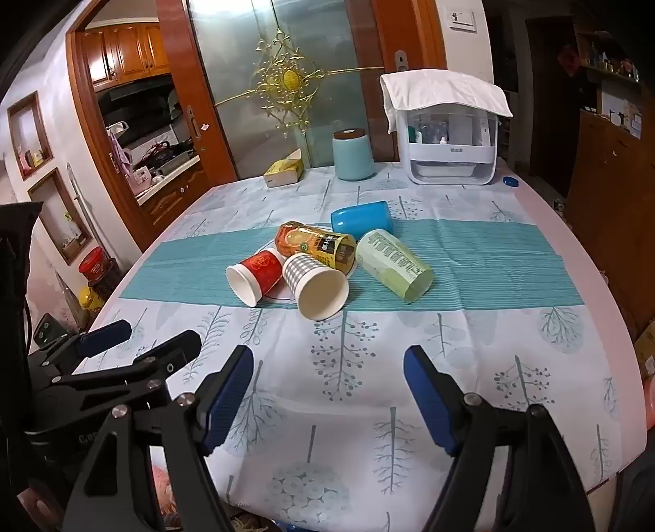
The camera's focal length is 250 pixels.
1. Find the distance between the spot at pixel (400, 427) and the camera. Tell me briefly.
The depth of the spot at pixel (400, 427) is 216 millimetres.
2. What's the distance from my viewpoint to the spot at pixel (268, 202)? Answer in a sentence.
From the look of it, the spot at pixel (268, 202) is 642 millimetres from the camera.
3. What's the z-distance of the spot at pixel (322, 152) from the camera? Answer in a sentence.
The scene depth at the spot at pixel (322, 152) is 793 millimetres.
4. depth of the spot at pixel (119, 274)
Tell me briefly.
The spot at pixel (119, 274) sits 1124 millimetres from the camera.
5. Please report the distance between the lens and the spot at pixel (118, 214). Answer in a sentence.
The camera's distance to the spot at pixel (118, 214) comes out to 1078 millimetres.
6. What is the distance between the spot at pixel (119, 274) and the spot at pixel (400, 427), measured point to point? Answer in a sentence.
The direct distance between the spot at pixel (119, 274) and the spot at pixel (400, 427) works out to 1620 millimetres.
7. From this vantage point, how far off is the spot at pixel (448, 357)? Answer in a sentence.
The camera is separated from the spot at pixel (448, 357) by 260 millimetres.
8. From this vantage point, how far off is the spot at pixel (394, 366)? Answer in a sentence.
In this image, the depth of the spot at pixel (394, 366) is roughly 267 millimetres.
